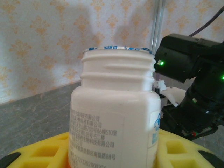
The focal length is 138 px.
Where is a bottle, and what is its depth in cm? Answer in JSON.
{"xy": [115, 105], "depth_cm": 5.2}
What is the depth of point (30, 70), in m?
0.463
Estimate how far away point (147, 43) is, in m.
0.765
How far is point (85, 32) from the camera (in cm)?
52.9
